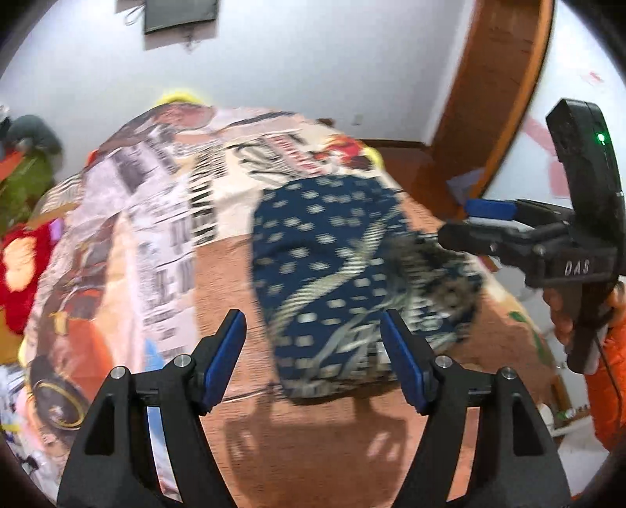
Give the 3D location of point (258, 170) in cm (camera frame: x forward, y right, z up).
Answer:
(41.3, -10.1, 14.7)

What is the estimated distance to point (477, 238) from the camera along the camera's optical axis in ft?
0.411

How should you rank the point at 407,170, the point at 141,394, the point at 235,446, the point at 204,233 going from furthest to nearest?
the point at 407,170 > the point at 204,233 > the point at 235,446 > the point at 141,394

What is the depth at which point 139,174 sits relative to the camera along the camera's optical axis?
1.452ft

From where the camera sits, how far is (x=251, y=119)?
0.611 metres

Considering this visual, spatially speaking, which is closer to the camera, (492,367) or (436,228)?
(492,367)

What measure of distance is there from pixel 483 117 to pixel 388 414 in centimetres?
210.2

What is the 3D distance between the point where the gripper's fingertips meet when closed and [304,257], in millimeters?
101

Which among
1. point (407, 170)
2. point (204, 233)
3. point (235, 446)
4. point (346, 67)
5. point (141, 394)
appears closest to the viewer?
point (141, 394)

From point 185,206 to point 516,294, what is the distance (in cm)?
114.9

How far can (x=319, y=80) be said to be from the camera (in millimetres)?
1299

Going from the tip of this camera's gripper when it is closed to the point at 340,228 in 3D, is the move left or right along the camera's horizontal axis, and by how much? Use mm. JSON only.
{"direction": "right", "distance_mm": 27}

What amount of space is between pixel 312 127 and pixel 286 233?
0.488 m

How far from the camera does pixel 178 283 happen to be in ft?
1.048

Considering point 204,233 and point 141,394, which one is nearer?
point 141,394

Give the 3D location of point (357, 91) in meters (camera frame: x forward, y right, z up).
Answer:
(1.451, 0.318, 1.172)

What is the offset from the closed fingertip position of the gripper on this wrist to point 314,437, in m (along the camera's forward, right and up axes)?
(0.042, 0.000, -0.136)

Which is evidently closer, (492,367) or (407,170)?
(492,367)

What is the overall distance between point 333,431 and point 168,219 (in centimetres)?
38.7

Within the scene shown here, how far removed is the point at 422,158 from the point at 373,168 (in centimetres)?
180.5

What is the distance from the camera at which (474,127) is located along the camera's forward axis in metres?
1.450

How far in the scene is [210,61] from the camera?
36.98 inches

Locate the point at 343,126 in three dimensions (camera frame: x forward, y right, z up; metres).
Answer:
(1.667, 0.225, 0.967)

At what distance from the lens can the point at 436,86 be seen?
61.75 inches

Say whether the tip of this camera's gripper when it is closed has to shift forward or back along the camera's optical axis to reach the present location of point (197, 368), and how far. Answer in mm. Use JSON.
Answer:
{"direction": "back", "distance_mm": 59}

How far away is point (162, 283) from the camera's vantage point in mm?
322

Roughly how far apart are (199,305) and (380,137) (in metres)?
2.051
